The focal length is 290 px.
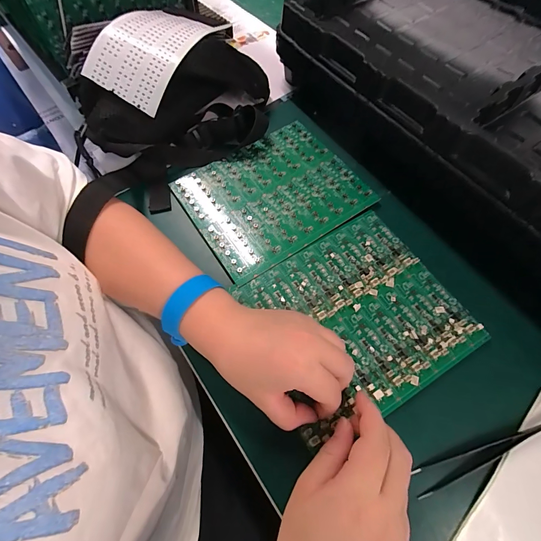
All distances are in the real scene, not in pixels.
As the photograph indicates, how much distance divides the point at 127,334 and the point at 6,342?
12.1 centimetres

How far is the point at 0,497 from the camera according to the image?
14.1 cm

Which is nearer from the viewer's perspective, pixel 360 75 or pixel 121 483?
pixel 121 483

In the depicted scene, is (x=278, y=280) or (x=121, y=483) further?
(x=278, y=280)

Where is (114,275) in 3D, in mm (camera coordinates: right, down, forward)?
(-134, 4, 251)

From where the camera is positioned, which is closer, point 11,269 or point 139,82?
point 11,269

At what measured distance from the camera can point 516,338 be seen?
0.925 ft

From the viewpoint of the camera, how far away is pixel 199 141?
38.9 cm

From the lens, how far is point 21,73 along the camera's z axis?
47.6 cm

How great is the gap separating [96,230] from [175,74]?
0.695ft

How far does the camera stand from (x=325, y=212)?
1.119 feet

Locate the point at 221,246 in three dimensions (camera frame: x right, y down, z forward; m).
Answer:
(-0.054, -0.026, 0.323)

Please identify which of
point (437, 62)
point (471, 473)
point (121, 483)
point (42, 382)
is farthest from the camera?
point (437, 62)

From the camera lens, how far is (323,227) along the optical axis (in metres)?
0.332

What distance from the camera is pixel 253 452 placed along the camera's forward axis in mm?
248

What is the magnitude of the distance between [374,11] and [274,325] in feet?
1.464

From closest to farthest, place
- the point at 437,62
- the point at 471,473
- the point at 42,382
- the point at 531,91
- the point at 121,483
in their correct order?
the point at 42,382
the point at 121,483
the point at 471,473
the point at 531,91
the point at 437,62

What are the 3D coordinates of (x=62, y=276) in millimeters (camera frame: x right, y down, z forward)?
(-149, 4, 210)

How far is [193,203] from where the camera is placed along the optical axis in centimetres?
34.8

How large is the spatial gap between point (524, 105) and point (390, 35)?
0.183 metres

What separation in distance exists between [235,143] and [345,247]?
0.208 m

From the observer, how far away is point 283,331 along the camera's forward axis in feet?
0.726

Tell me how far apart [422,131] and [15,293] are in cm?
36.2
